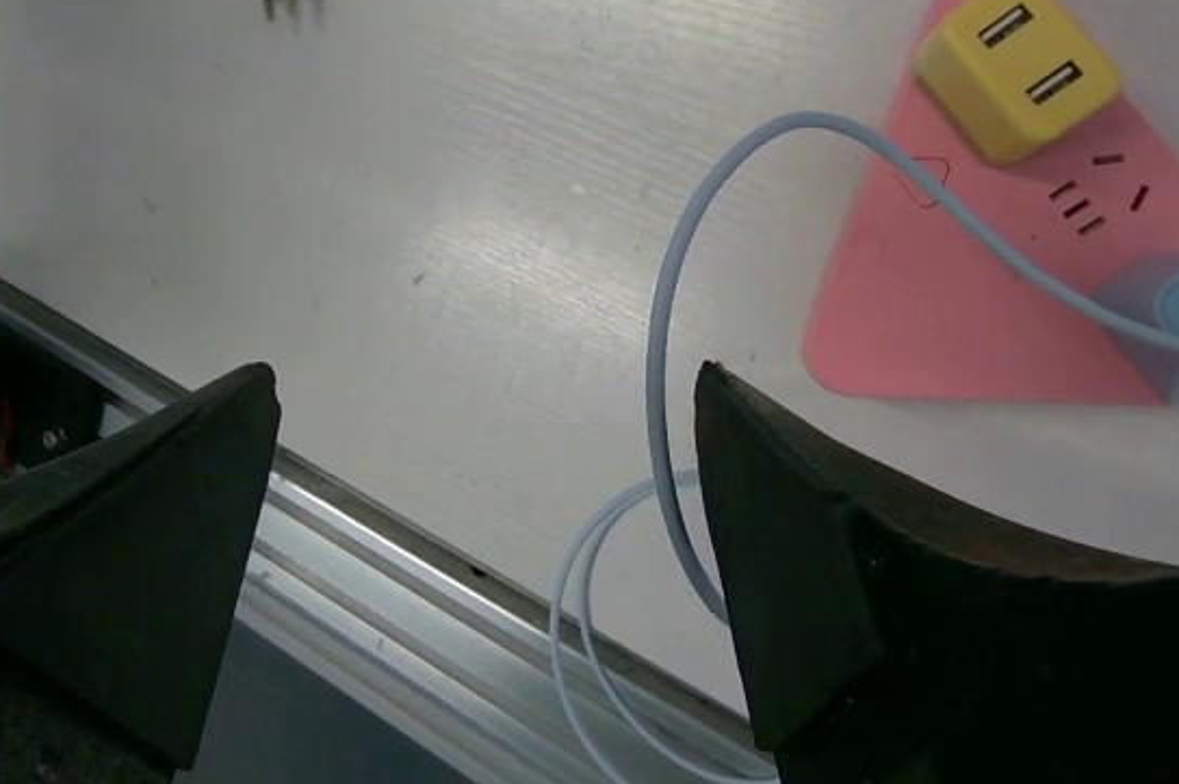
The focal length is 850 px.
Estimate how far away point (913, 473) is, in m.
0.298
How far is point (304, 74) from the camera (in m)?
0.388
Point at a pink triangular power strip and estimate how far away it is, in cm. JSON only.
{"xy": [920, 317], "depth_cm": 25.4}
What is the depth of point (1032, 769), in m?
0.056
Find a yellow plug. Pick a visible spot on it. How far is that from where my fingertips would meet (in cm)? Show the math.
Where the fingertips would meet: pixel (480, 384), depth ≈ 14.9 cm
Yellow plug: pixel (1006, 61), depth ≈ 20.5 cm
Forward = object depth − fingertip depth = 20.5 − 14.9 = 5.6 cm
Right of the fingertips ≈ 12.6 cm
Down from the fingertips ≈ -7.1 cm
Distance = √(forward² + right² + down²) = √(5.6² + 12.6² + (-7.1)²) = 15.5 cm
